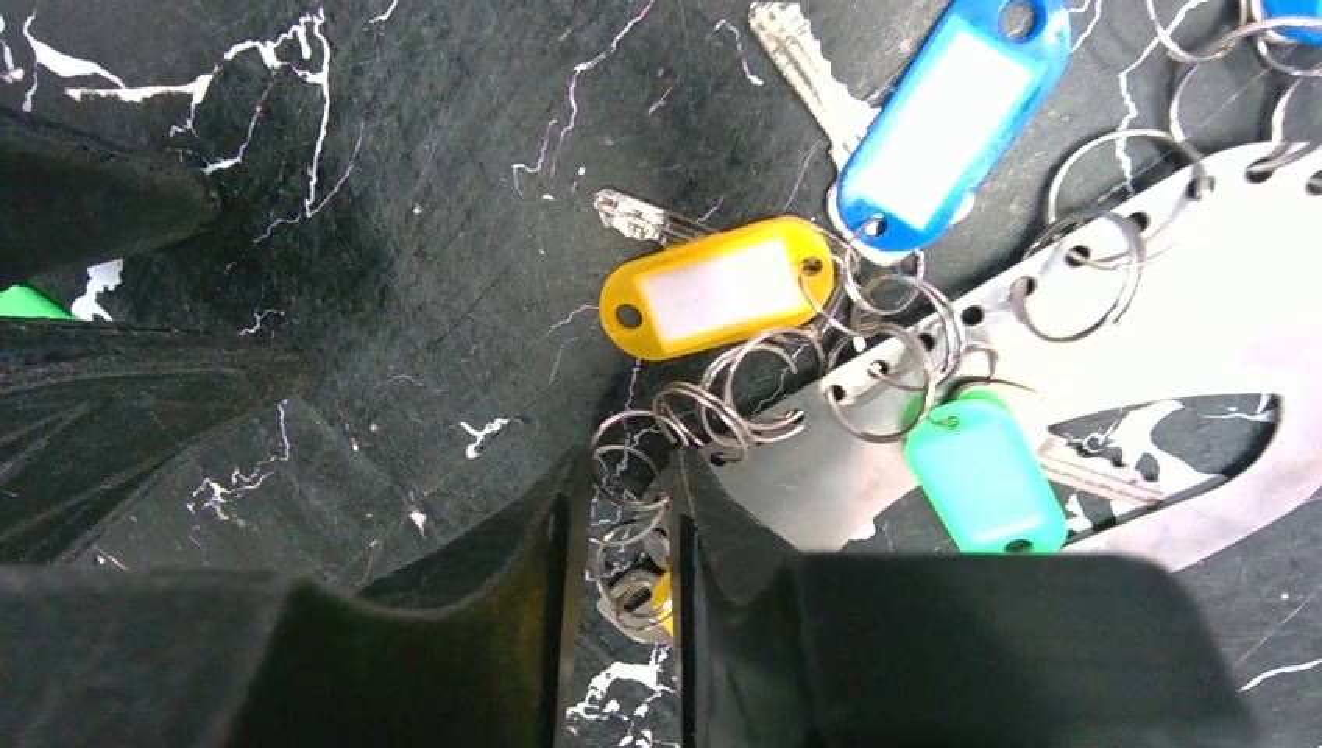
Which way along the image's horizontal axis does the green key seen at x=970, y=455 need to go to meet the yellow-tagged key seen at x=700, y=295? Reply with left or right.
=> Left
Would a person carrying the blue-tagged key seen at x=920, y=151 over to the yellow-tagged key seen at x=700, y=295 have to move it toward the right or the left side of the photo?
=> Left
is the yellow-tagged key seen at x=700, y=295 more than 47 mm across
(Y/N)
=> N
For moving the green key seen at x=970, y=455 to the blue-tagged key seen at x=920, y=151, state the direction in the image: up or down.
=> Up
